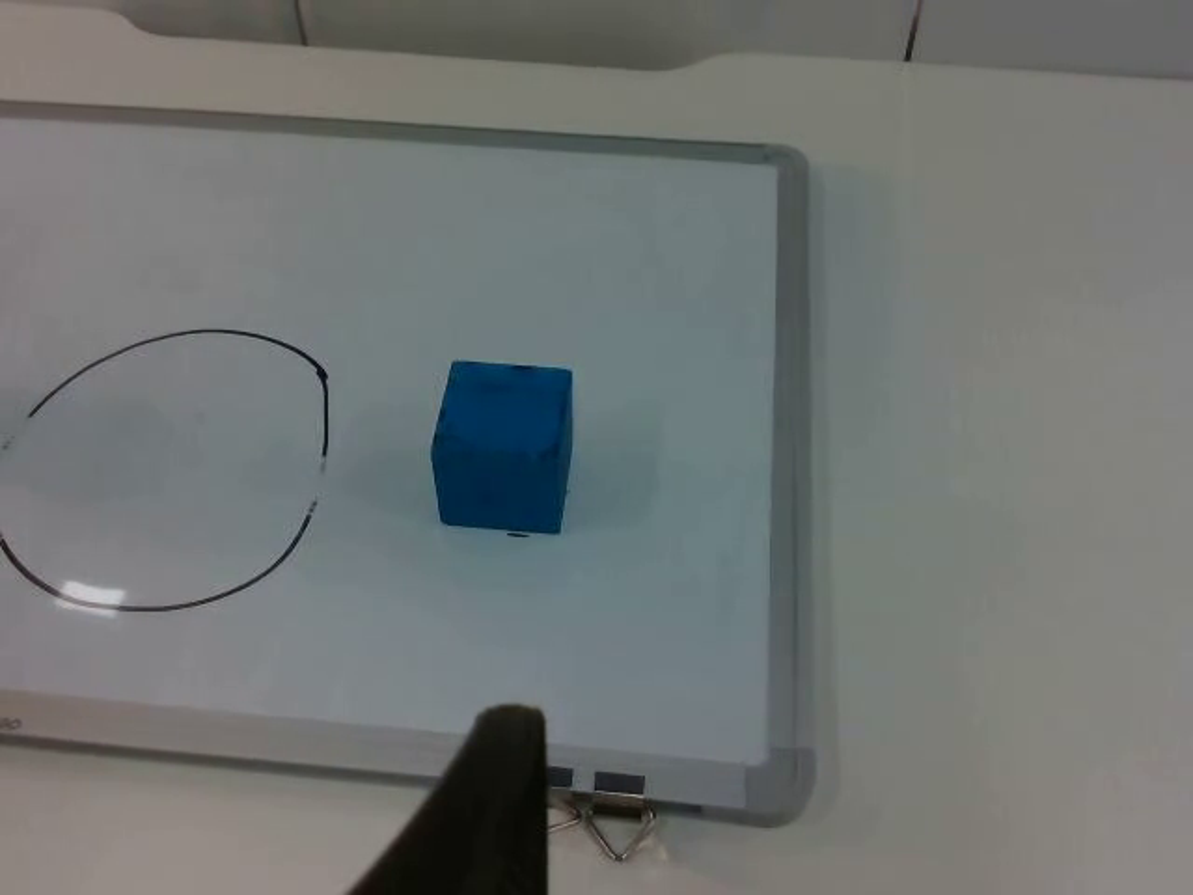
Do you know how wide the blue cube is?
(A) 1.1cm (B) 2.4cm (C) 0.5cm (D) 5.2cm
Answer:
D
Which is further off, the whiteboard or the blue cube?
(A) the blue cube (B) the whiteboard
Answer:
B
How much is the distance from the blue cube seen at (504, 433) to the whiteboard seen at (243, 299)?
(A) 4.1cm (B) 11.9cm (C) 7.0cm (D) 20.1cm
Answer:
D
